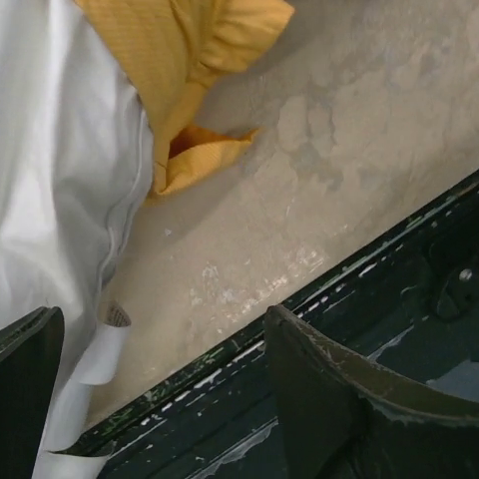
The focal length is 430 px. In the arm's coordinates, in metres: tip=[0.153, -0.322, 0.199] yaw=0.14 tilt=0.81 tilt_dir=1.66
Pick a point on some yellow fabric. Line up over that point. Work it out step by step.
Yellow fabric: at (183, 42)
Going straight down, the gripper lands at: (160, 269)
Offset right in the picture ≈ 0.008 m
Offset up in the picture ≈ 0.117 m
Picture right, in the arm's axes = (cos(yaw), sin(yaw)) = (cos(0.14), sin(0.14)) = (0.990, 0.140)
Picture up, in the arm's axes = (-sin(yaw), cos(yaw)) = (-0.140, 0.990)
Move = offset right × picture right + offset up × picture up = 0.008 × (0.990, 0.140) + 0.117 × (-0.140, 0.990) = (-0.008, 0.117) m
New position = tip + move = (0.153, -0.322) + (-0.008, 0.117) = (0.145, -0.205) m
Length of the move = √((-0.008)² + 0.117²) = 0.117 m
Lined up before moving (within 0.02 m)? 0.117 ≥ 0.02, so no
